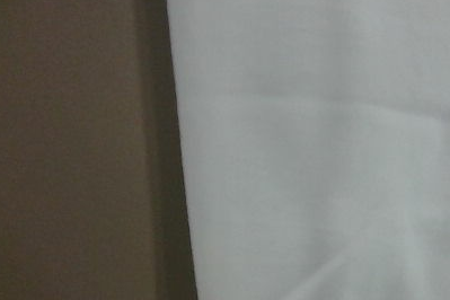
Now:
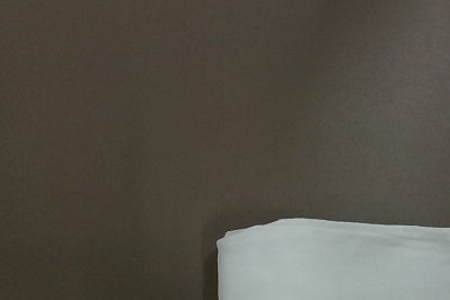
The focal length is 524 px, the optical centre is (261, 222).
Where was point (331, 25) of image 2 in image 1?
out of view
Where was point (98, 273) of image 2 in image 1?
out of view
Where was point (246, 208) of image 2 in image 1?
out of view
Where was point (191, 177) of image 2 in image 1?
out of view
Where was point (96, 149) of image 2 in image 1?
out of view
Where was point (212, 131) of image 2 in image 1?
out of view
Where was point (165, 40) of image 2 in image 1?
out of view
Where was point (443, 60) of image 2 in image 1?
out of view
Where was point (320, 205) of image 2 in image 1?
out of view
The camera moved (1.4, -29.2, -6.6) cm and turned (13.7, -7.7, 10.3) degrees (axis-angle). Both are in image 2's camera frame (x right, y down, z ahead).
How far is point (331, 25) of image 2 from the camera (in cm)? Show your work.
In image 1: out of view, so can't triangulate
Depth by eye ≈ 35.6 cm
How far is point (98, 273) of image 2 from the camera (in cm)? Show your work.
In image 1: out of view, so can't triangulate
Depth by eye ≈ 29.6 cm
